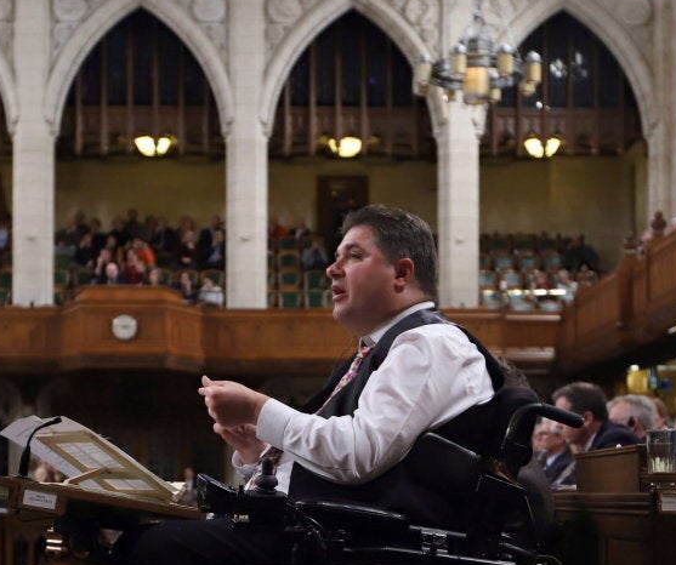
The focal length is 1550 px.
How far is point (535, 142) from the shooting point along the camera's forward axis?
75.8 ft

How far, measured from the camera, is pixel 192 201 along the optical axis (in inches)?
1054

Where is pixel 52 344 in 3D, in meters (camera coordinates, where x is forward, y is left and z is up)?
(20.05, 3.68, -0.81)

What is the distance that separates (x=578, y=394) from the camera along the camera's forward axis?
708 cm

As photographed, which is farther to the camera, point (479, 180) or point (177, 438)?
point (479, 180)

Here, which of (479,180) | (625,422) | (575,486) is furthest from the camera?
(479,180)

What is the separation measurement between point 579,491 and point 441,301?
16.2 m

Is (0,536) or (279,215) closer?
(0,536)

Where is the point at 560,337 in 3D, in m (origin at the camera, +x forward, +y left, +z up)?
(20.28, -2.91, -0.72)

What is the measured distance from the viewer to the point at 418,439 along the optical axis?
3463 millimetres

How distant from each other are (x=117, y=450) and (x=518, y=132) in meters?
19.4

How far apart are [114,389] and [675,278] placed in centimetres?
907

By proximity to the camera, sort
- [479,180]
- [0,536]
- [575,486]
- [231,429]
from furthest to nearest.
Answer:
[479,180]
[0,536]
[575,486]
[231,429]

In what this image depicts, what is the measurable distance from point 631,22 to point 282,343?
7.15 metres

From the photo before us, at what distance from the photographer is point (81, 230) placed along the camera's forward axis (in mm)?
23789

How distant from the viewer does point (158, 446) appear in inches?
846

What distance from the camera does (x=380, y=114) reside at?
23334mm

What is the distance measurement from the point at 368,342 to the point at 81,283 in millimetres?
18882

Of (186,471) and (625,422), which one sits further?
(186,471)

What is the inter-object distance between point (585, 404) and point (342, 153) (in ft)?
54.3

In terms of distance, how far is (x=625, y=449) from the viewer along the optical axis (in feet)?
16.7

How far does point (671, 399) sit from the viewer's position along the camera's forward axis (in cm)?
1930

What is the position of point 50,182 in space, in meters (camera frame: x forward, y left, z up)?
(22.15, 4.10, 1.43)
